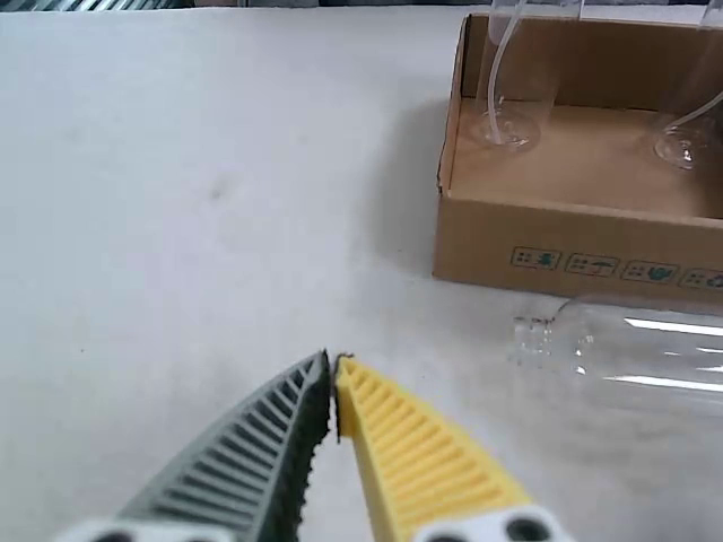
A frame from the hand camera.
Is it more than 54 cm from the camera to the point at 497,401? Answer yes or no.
No.
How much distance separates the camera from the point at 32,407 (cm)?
About 23.4 cm.
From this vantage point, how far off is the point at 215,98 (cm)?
That's 37.5 cm.
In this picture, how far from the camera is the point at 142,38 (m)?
It's about 0.438 m away.
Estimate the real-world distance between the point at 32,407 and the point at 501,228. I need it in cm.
Estimated: 22.6 cm.
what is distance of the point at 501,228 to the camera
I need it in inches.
It's roughly 8.6 in from the lens.
